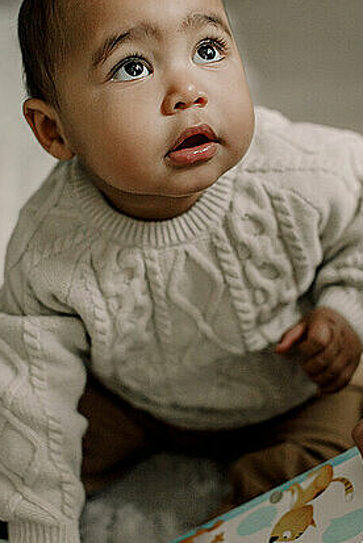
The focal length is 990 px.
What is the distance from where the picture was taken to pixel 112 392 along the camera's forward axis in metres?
0.67

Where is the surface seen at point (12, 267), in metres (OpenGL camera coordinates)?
(-0.10, 0.00, -0.60)

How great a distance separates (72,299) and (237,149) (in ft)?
0.45

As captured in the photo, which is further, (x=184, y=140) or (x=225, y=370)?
(x=225, y=370)

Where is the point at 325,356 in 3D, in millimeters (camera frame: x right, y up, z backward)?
(89, -53, -611)

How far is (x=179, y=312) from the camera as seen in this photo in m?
0.59

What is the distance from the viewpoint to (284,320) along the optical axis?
0.62 m

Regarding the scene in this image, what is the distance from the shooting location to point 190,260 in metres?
0.58

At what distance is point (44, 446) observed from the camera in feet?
1.88

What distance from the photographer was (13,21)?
0.59 metres

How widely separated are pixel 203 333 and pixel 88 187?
0.11 m

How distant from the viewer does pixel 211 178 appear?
50cm

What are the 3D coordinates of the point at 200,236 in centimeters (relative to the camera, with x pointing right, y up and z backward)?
(1, 2, -58)

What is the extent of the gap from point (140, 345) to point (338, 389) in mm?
137

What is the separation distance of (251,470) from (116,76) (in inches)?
11.1

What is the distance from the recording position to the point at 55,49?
50 cm

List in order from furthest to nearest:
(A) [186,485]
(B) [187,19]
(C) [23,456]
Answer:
(A) [186,485]
(C) [23,456]
(B) [187,19]

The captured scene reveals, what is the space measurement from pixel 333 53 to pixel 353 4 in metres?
0.06

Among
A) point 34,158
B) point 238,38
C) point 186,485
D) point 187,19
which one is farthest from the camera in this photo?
point 238,38

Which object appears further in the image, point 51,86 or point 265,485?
point 265,485

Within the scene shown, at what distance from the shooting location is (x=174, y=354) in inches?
24.0

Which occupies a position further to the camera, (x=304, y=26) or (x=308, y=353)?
(x=304, y=26)

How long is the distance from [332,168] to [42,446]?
24cm
